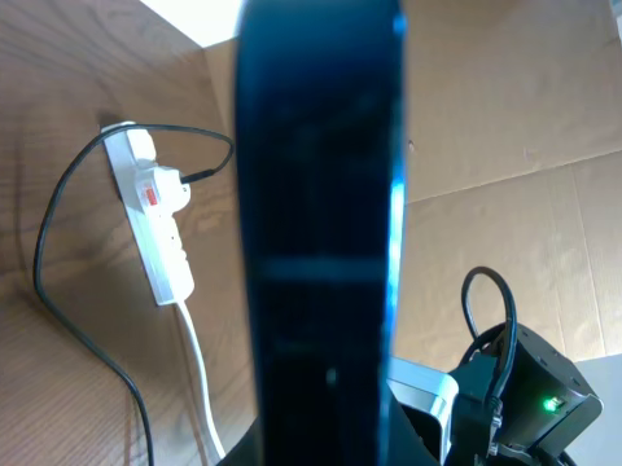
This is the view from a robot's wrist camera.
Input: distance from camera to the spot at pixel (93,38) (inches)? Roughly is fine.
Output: 19 in
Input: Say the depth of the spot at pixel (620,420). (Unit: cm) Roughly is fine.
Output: 348 cm
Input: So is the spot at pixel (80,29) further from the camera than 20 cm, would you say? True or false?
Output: true
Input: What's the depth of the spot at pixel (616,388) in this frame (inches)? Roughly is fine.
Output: 136 in
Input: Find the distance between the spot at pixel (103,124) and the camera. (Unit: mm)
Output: 472 mm
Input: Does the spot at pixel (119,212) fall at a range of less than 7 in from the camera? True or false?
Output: false
